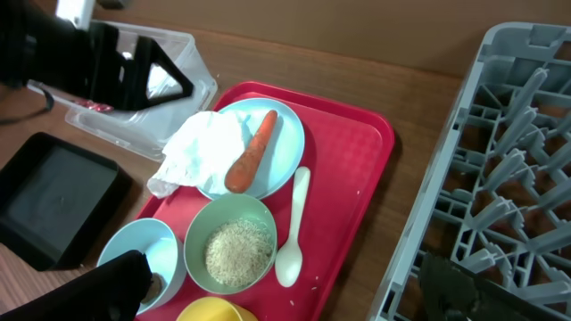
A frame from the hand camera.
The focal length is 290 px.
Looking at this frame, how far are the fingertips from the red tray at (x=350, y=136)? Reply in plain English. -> The distance separating the red tray at (x=350, y=136) from the fingertips is 13.8 inches.
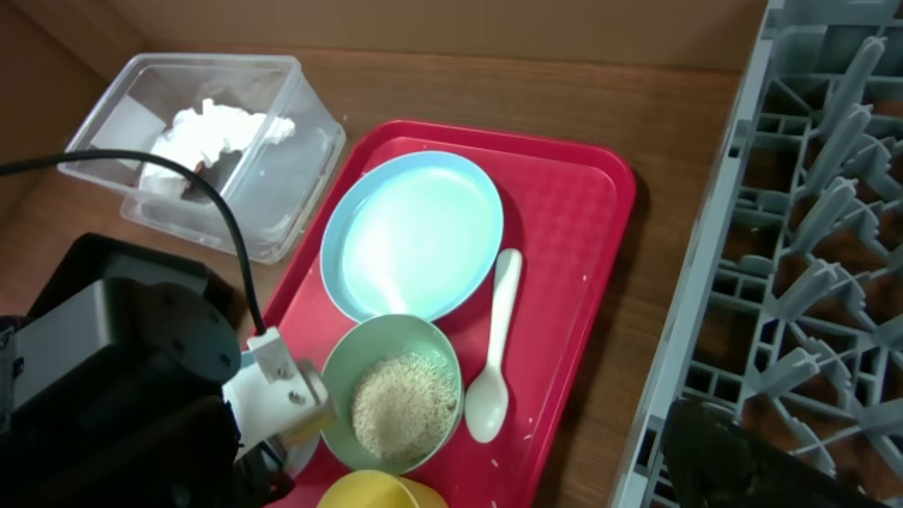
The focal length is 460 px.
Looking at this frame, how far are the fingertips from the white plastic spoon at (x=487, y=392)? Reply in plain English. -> The distance separating the white plastic spoon at (x=487, y=392) from the fingertips is 10.8 inches.
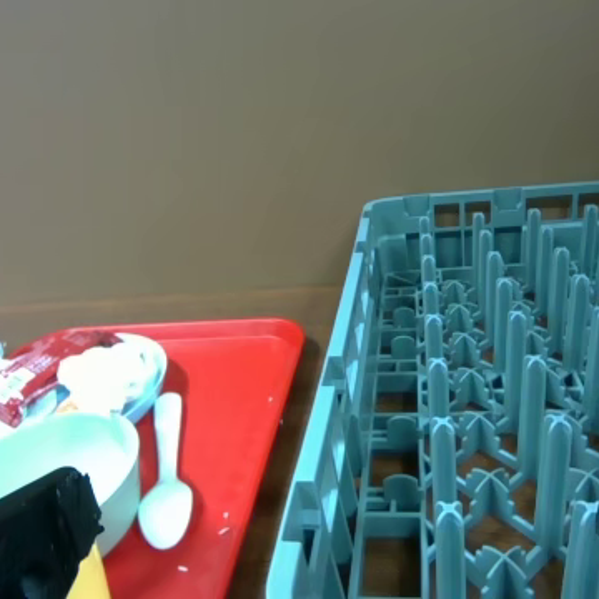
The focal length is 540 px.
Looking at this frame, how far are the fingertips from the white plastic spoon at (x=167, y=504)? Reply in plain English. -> The distance separating the white plastic spoon at (x=167, y=504) from the fingertips is 11.3 inches.
